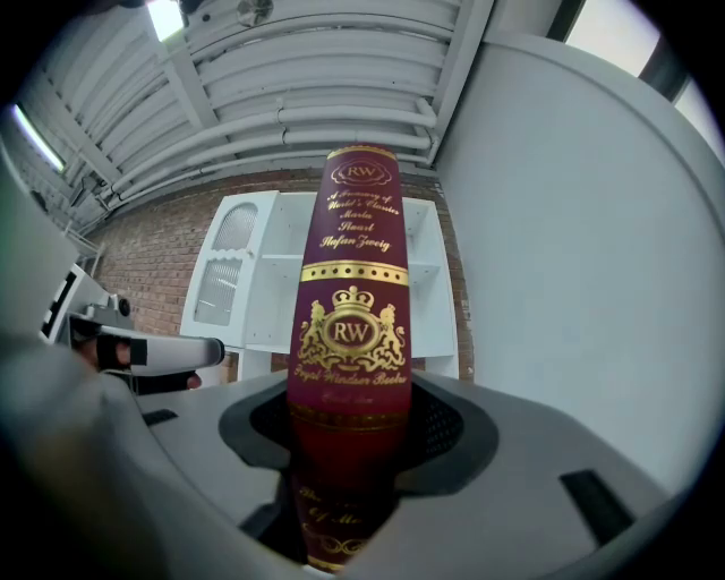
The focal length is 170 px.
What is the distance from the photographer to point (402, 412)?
0.065 metres

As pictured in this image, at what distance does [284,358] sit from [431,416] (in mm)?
826

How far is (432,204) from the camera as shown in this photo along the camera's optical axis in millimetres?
700

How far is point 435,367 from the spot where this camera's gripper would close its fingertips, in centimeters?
66.4

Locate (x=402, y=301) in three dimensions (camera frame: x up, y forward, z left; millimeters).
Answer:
(-6, 77, -19)

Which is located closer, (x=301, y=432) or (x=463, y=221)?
(x=301, y=432)

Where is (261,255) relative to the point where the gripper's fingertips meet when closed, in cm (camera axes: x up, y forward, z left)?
(17.1, 45.7, 36.1)

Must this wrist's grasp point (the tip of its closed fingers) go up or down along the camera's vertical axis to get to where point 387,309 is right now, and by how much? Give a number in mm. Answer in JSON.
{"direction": "up", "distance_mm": 44}

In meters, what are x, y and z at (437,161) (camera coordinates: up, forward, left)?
(1.051, 1.162, -0.624)

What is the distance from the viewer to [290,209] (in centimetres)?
73.5

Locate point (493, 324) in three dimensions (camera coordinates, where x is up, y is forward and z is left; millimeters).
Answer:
(-176, 696, -627)

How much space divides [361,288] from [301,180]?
137.9 cm

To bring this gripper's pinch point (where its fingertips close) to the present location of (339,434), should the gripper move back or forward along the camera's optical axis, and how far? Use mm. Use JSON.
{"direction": "back", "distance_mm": 49}

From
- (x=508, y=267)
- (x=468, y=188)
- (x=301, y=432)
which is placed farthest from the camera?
(x=468, y=188)

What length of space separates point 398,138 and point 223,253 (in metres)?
1.161

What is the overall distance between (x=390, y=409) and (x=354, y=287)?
2.12 inches

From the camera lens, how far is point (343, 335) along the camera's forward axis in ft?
0.217

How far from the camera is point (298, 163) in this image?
115.9 cm

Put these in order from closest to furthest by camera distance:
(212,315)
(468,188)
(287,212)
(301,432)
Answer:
1. (301,432)
2. (212,315)
3. (287,212)
4. (468,188)

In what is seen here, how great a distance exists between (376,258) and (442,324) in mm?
590

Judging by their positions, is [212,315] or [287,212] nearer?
[212,315]

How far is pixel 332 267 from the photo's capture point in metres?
0.075

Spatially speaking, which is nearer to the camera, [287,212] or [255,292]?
[255,292]

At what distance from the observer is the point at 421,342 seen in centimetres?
72.8

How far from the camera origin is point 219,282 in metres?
0.514

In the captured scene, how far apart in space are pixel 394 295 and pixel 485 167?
1.077 metres

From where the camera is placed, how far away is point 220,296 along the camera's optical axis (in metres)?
0.500
